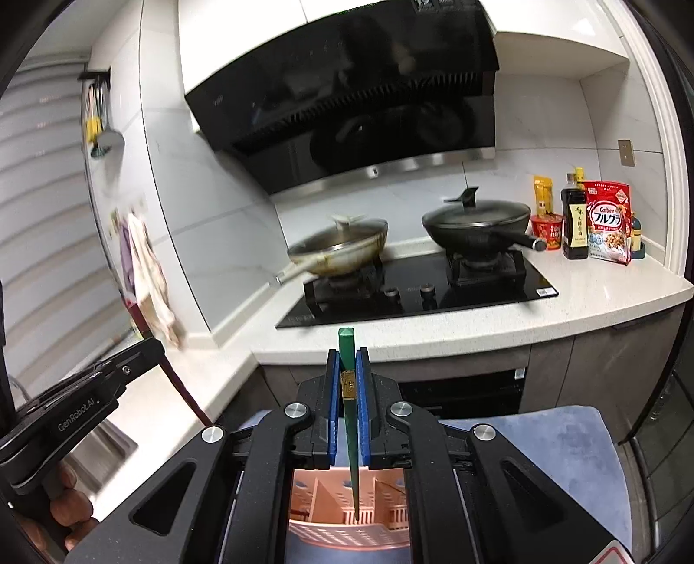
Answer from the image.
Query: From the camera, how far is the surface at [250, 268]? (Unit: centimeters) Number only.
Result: 92
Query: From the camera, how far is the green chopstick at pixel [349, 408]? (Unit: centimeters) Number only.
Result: 12
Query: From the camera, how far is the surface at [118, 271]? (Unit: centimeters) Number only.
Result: 74
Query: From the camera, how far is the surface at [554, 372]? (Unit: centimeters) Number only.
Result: 49
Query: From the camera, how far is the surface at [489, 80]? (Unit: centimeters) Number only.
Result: 51
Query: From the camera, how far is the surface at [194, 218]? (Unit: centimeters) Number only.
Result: 68
